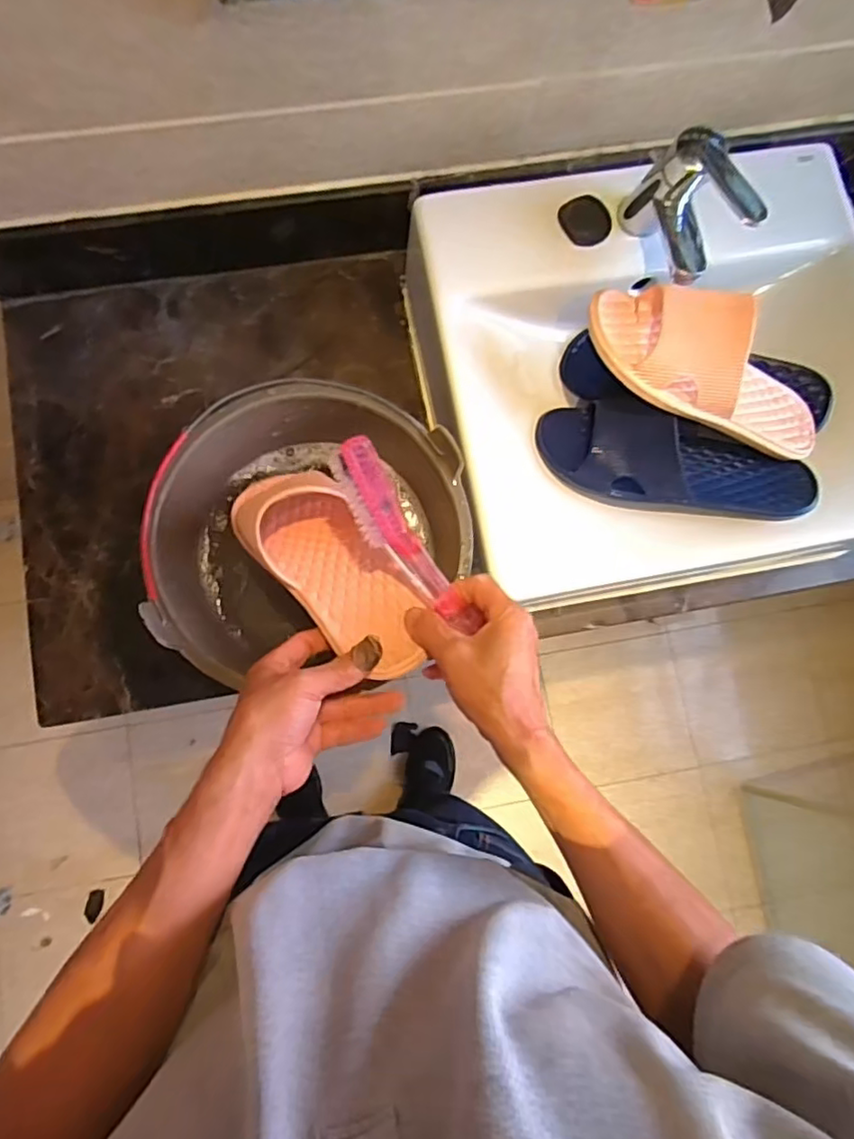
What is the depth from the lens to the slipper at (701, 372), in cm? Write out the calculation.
Opposite edges: (588, 328), (817, 428)
Real span parallel to the image plane ≈ 22.6 cm
Span in the image = √((817 - 588)² + (428 - 328)²) = 250 px
Focal length ≈ 630 px
Depth = focal length · real span / span in the image = 630 · 22.6 / 250 = 57.0 cm
